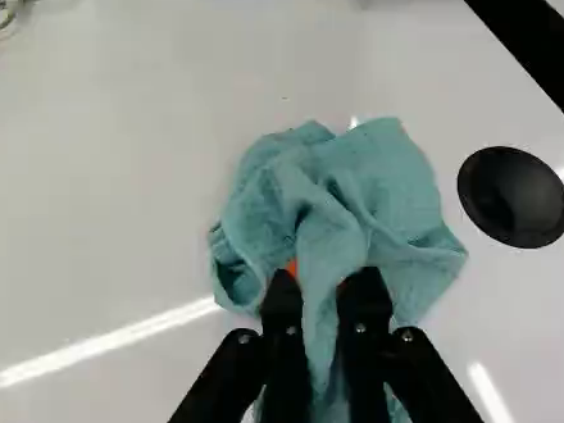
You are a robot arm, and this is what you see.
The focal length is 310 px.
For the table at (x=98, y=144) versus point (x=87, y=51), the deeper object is point (x=87, y=51).
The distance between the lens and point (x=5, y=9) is 35.0 centimeters.
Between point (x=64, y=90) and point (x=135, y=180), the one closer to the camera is point (x=135, y=180).
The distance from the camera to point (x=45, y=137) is 27.7 centimeters.
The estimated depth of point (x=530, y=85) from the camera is 26.1 centimeters.
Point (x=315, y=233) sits 14.7 centimeters from the camera.
